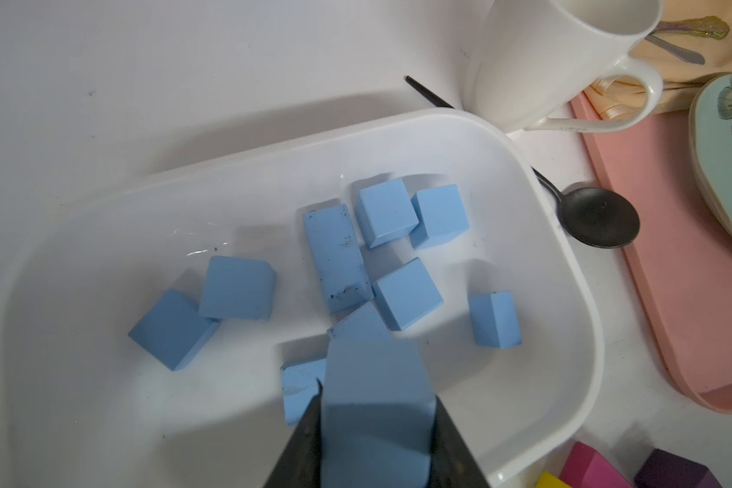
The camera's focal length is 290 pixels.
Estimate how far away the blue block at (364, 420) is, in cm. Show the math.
Actual size: about 3.0 cm
Opposite edges: (321, 419), (433, 422)
Size in the image = sqrt((433 - 321)^2 + (422 - 419)^2) = 112 px
Depth = focal length * actual size / size in the image = 290 * 3.0 / 112 = 7.8 cm
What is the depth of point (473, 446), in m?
0.136
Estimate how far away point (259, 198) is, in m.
0.166
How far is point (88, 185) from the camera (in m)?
0.183
